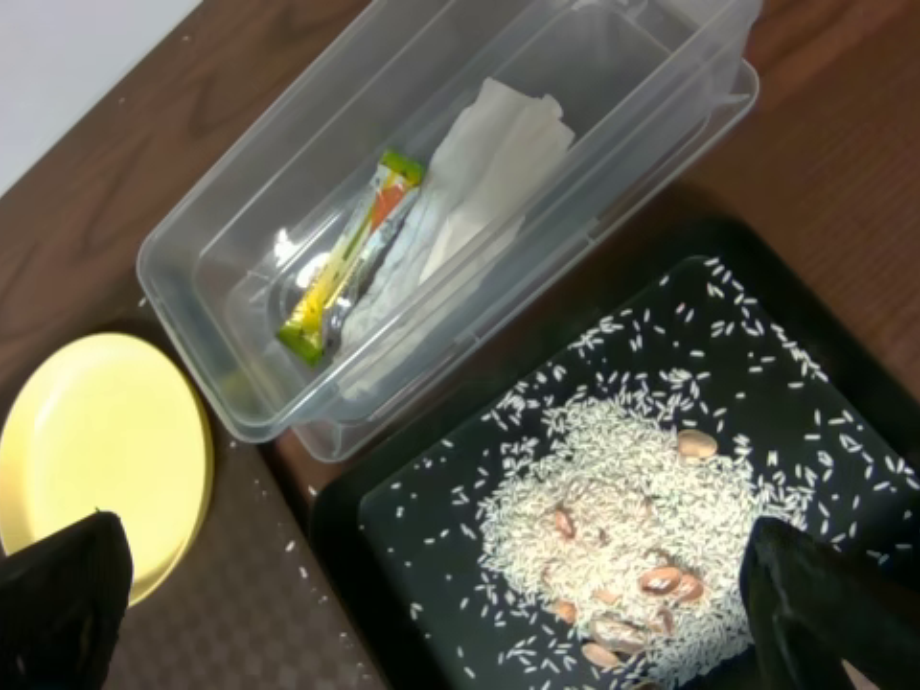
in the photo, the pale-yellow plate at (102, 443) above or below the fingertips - above
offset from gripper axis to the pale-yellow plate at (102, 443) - 0.23 metres to the left; 0.18 metres down
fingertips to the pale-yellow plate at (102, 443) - 0.41 metres
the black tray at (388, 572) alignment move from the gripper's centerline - 0.02 metres to the left; 0.20 metres down
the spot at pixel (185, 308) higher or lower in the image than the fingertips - higher
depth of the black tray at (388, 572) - 0.36 metres
